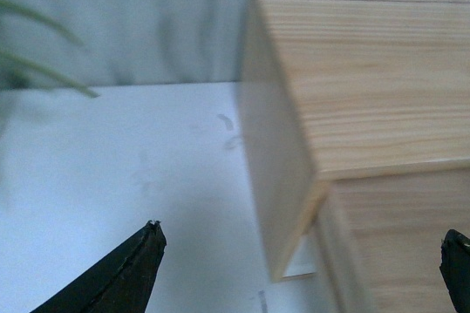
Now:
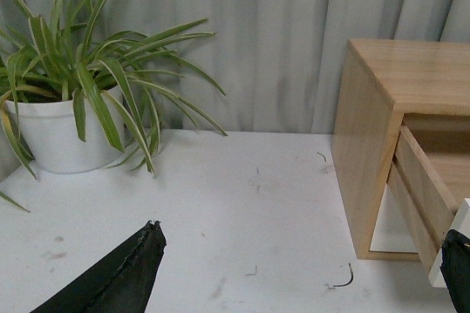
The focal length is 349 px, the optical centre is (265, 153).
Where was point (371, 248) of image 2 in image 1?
[286, 275]
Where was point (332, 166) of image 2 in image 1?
[239, 136]
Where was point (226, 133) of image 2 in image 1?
[95, 93]
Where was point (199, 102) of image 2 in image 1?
[43, 54]
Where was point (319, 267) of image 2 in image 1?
[226, 304]
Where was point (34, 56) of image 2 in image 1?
out of view
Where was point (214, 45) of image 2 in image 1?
out of view
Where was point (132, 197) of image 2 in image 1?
out of view
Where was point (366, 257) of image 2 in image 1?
[280, 280]
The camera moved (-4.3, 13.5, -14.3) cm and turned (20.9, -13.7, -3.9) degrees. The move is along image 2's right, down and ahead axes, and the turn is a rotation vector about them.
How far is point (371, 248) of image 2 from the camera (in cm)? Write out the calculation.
Match in image 1: (286, 275)
Lens distortion: small
With the camera's turn undone = (286, 275) rotated by (-20.9, 13.7, 3.9) degrees = (373, 465)
Shift in y = 465 - 248 = 217 px
Pixels from centre = 465 - 153 = 312 px
Depth = (focal length * move down - pixels from centre * move ahead) / shift = (349 * 13.5 - 312 * (-14.3)) / 217 = (4711.5 - (-4461.6)) / 217 = 9173.1 / 217 = 42.3 cm
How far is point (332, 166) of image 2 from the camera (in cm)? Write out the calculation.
Match in image 1: (239, 136)
Lens distortion: small
With the camera's turn undone = (239, 136) rotated by (-20.9, 13.7, 3.9) degrees = (321, 269)
Shift in y = 269 - 166 = 103 px
Pixels from centre = 269 - 153 = 116 px
Depth = (focal length * move down - pixels from centre * move ahead) / shift = (349 * 13.5 - 116 * (-14.3)) / 103 = (4711.5 - (-1658.8)) / 103 = 6370.3 / 103 = 61.8 cm
